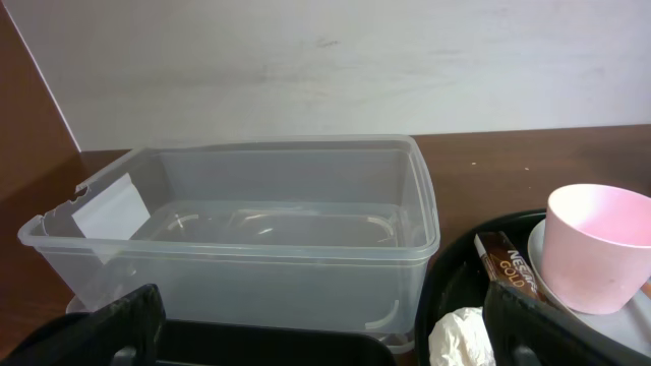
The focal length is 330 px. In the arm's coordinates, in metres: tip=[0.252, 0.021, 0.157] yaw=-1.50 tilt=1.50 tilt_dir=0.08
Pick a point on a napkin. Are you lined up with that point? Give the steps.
Napkin: pixel (463, 336)
Going straight down, the gripper lands: below the image
Gap right in the image ≈ 0.080 m
Gap up in the image ≈ 0.068 m
Image right, in the arm's axes = (cos(yaw), sin(yaw)) = (cos(-1.50), sin(-1.50)) = (0.071, -0.997)
Image up, in the arm's axes = (-sin(yaw), cos(yaw)) = (0.997, 0.071)
Move = gap right * image right + gap up * image up = 0.080 * (0.071, -0.997) + 0.068 * (0.997, 0.071) = (0.073, -0.075) m
New position = tip + move = (0.252, 0.021) + (0.073, -0.075) = (0.325, -0.054) m
Distance to move = sqrt(0.073^2 + (-0.075)^2) = 0.105 m
Lined up (within 0.02 m)? 0.105 >= 0.02, so no
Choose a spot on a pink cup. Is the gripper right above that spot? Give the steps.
Pink cup: pixel (596, 244)
Going straight down, the gripper lands: below the image
Gap right in the image ≈ 0.177 m
Gap up in the image ≈ 0.106 m
Image right, in the arm's axes = (cos(yaw), sin(yaw)) = (cos(-1.50), sin(-1.50)) = (0.071, -0.997)
Image up, in the arm's axes = (-sin(yaw), cos(yaw)) = (0.997, 0.071)
Move = gap right * image right + gap up * image up = 0.177 * (0.071, -0.997) + 0.106 * (0.997, 0.071) = (0.118, -0.169) m
New position = tip + move = (0.252, 0.021) + (0.118, -0.169) = (0.370, -0.148) m
Distance to move = sqrt(0.118^2 + (-0.169)^2) = 0.206 m
Lined up (within 0.02 m)? 0.206 >= 0.02, so no
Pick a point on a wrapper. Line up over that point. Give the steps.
Wrapper: pixel (505, 265)
Going straight down, the gripper lands: below the image
Gap right in the image ≈ 0.150 m
Gap up in the image ≈ 0.154 m
Image right, in the arm's axes = (cos(yaw), sin(yaw)) = (cos(-1.50), sin(-1.50)) = (0.071, -0.997)
Image up, in the arm's axes = (-sin(yaw), cos(yaw)) = (0.997, 0.071)
Move = gap right * image right + gap up * image up = 0.150 * (0.071, -0.997) + 0.154 * (0.997, 0.071) = (0.164, -0.139) m
New position = tip + move = (0.252, 0.021) + (0.164, -0.139) = (0.416, -0.118) m
Distance to move = sqrt(0.164^2 + (-0.139)^2) = 0.215 m
Lined up to begin with (within 0.02 m)? 0.215 >= 0.02, so no
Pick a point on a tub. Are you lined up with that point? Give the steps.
Tub: pixel (275, 234)
Going straight down, the gripper lands: below the image
Gap right in the image ≈ -0.071 m
Gap up in the image ≈ 0.238 m
Image right, in the arm's axes = (cos(yaw), sin(yaw)) = (cos(-1.50), sin(-1.50)) = (0.071, -0.997)
Image up, in the arm's axes = (-sin(yaw), cos(yaw)) = (0.997, 0.071)
Move = gap right * image right + gap up * image up = -0.071 * (0.071, -0.997) + 0.238 * (0.997, 0.071) = (0.232, 0.088) m
New position = tip + move = (0.252, 0.021) + (0.232, 0.088) = (0.484, 0.109) m
Distance to move = sqrt(0.232^2 + 0.088^2) = 0.248 m
Lined up (within 0.02 m)? 0.248 >= 0.02, so no
